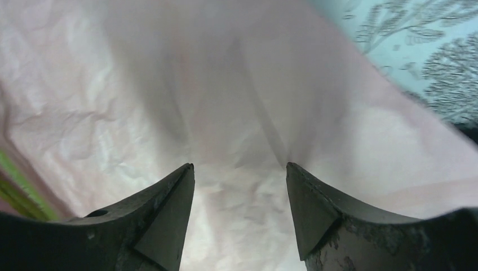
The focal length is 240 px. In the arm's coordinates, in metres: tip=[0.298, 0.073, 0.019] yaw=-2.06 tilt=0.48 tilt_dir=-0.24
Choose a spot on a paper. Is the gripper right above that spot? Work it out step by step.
Paper: pixel (226, 86)
Where the gripper would land: (242, 158)
Error right in the image ≈ -0.009 m
Error up in the image ≈ 0.047 m
Image right, in the arm's axes = (cos(yaw), sin(yaw)) = (cos(-2.06), sin(-2.06)) = (-0.470, -0.883)
Image up, in the arm's axes = (-sin(yaw), cos(yaw)) = (0.883, -0.470)
Move = error right × image right + error up × image up = -0.009 × (-0.470, -0.883) + 0.047 × (0.883, -0.470) = (0.046, -0.014) m
Target = tip + move = (0.298, 0.073) + (0.046, -0.014) = (0.344, 0.059) m
Distance to move = √(0.046² + (-0.014)²) = 0.048 m
Lined up (within 0.02 m)? 0.048 ≥ 0.02, so no
